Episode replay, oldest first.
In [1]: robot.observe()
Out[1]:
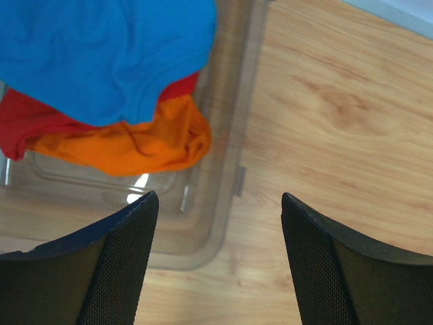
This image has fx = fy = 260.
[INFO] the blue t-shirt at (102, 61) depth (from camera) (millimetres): 254
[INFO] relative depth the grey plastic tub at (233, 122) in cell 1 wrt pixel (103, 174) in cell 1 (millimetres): -58
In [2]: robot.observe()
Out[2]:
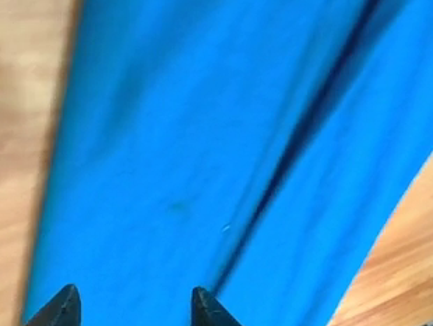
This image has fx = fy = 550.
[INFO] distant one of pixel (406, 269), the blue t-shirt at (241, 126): pixel (406, 269)
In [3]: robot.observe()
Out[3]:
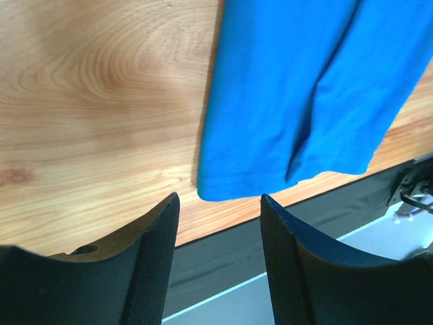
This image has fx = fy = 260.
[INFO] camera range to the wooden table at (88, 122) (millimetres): 145
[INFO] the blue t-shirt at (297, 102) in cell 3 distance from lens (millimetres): 200
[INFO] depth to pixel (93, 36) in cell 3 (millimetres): 123
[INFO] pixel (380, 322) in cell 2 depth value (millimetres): 442
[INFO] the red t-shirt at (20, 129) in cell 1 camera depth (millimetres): 271
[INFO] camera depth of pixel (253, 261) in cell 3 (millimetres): 324
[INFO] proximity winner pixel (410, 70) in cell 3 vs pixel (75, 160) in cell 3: pixel (75, 160) in cell 3
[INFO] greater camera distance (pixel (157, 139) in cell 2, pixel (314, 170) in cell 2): pixel (314, 170) in cell 2
